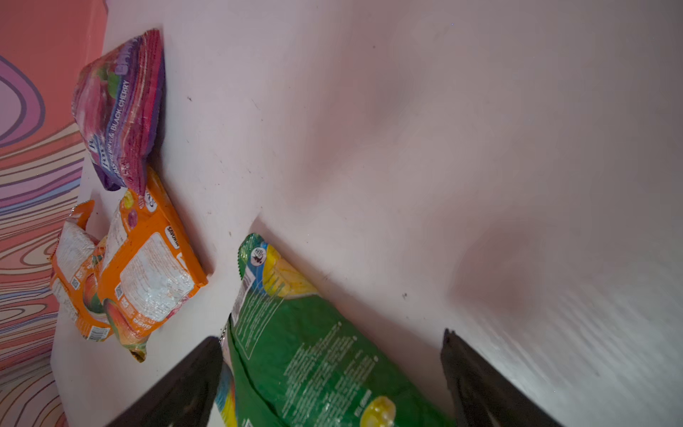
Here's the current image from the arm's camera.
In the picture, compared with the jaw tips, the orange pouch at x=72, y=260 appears higher.
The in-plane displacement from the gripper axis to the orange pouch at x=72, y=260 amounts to 30.6 centimetres left and 9.1 centimetres down.
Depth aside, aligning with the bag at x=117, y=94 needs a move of 17.1 centimetres left and 8.1 centimetres up.
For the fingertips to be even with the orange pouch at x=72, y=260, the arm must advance 17.5 centimetres.
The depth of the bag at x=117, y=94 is 19.7 centimetres.
